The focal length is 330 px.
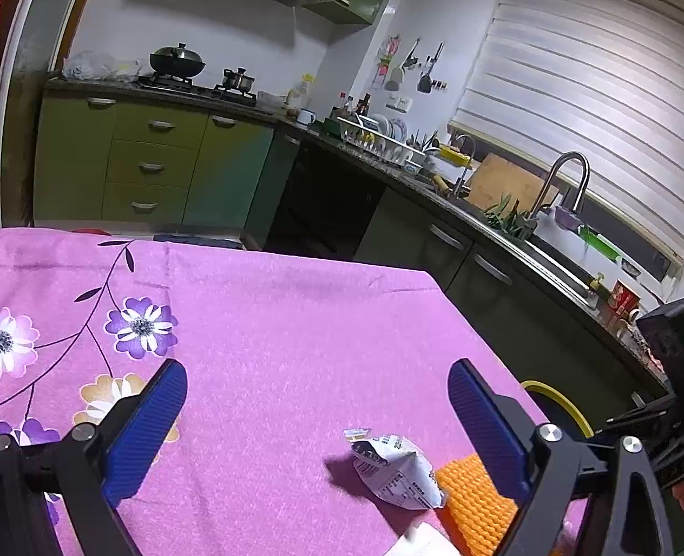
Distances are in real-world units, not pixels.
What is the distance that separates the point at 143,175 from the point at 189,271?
56.83 inches

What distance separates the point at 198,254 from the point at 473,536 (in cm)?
36.4

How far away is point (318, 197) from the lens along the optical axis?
143.2 cm

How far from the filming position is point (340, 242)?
1343 millimetres

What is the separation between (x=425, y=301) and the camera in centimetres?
47.4

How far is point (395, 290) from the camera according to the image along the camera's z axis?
46.0cm

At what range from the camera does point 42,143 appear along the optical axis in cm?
94.8

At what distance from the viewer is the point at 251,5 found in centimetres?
153.0

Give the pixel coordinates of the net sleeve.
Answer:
(476, 503)

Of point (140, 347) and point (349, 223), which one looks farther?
point (349, 223)

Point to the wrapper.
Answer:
[398, 473]

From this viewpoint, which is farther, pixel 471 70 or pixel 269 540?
pixel 471 70

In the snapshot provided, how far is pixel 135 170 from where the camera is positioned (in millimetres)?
1339

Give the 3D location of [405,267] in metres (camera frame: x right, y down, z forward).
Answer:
(0.212, -0.036, 1.110)

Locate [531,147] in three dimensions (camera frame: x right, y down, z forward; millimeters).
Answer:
(893, -594, 1283)

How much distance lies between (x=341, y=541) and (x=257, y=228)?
5.871 ft

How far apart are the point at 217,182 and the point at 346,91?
1.01m

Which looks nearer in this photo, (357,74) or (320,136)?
(320,136)

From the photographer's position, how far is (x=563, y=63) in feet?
3.55
